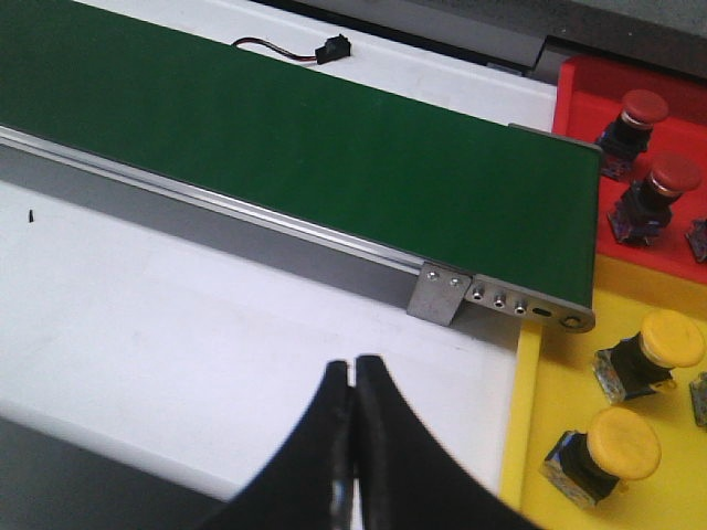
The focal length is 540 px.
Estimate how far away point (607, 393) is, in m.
0.380
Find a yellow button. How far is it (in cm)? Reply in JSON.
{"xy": [622, 442], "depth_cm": 29.0}
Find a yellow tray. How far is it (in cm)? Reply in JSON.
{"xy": [558, 394], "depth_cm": 38.1}
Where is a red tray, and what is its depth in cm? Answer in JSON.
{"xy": [592, 85], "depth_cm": 56.8}
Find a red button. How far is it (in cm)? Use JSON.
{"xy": [644, 105], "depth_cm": 45.3}
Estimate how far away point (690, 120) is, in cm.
56.0
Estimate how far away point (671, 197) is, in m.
0.416
